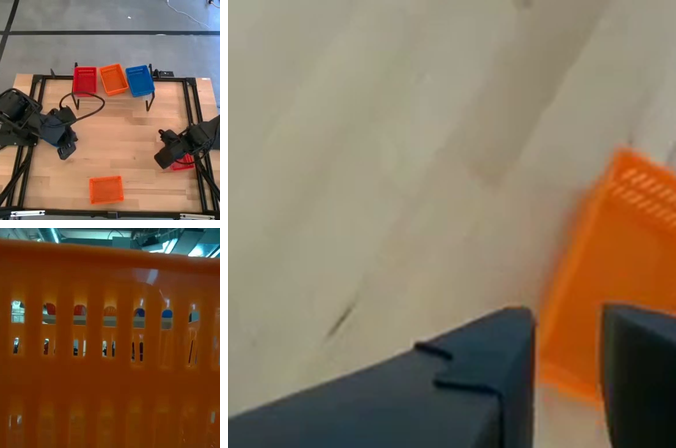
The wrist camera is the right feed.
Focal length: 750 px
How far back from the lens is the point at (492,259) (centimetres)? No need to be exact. approx. 50 cm
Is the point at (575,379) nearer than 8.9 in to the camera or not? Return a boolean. false
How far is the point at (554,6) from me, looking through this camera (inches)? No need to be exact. approx. 21 in
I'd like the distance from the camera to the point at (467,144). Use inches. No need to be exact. approx. 20 in
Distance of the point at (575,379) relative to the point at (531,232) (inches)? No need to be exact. approx. 4 in
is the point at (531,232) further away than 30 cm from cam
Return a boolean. true
